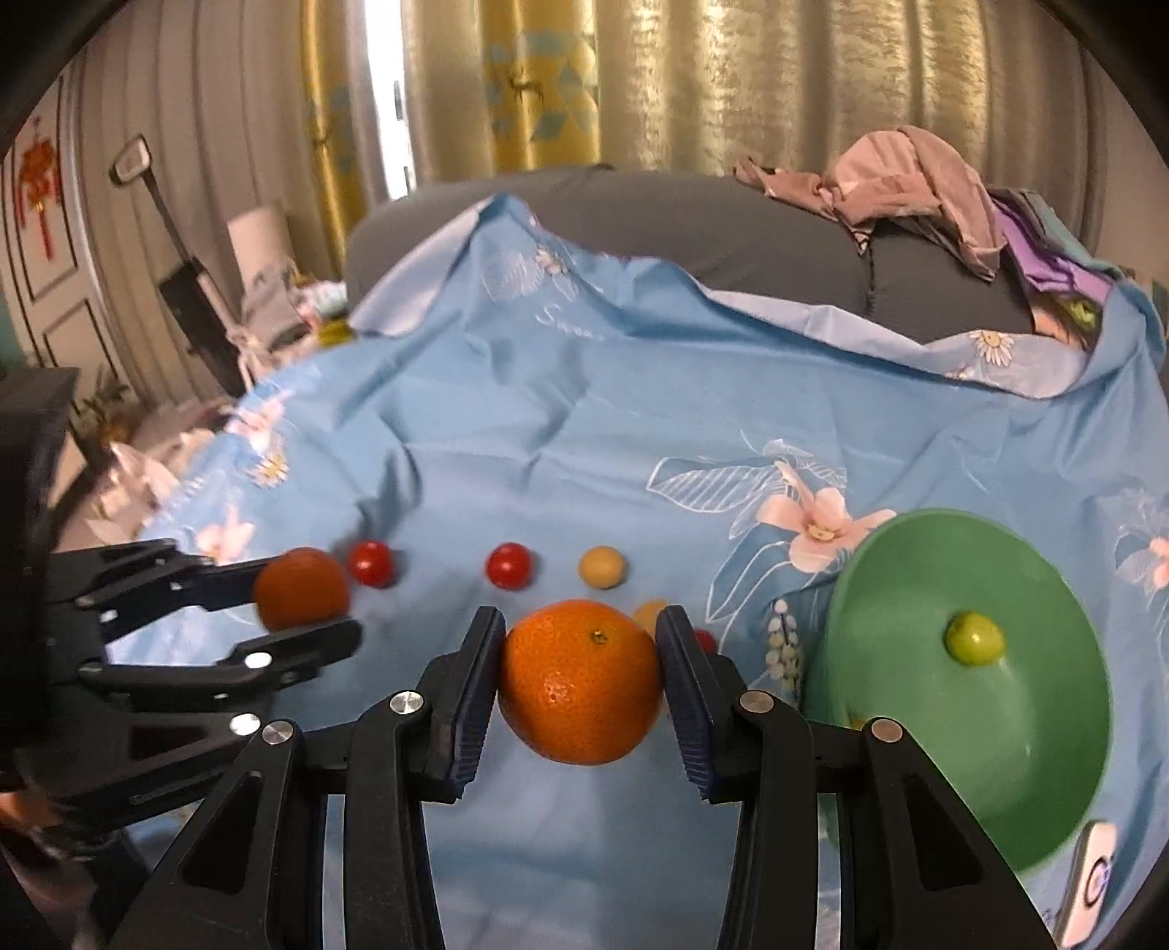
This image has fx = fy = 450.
For the red tomato at (509, 565) versus the bright orange at (578, 674), the deeper object is the red tomato.
The width across the red tomato at (509, 565) works out to 3 centimeters.
The direct distance between the red tomato at (509, 565) and the bright orange at (578, 674) works out to 17 centimeters.
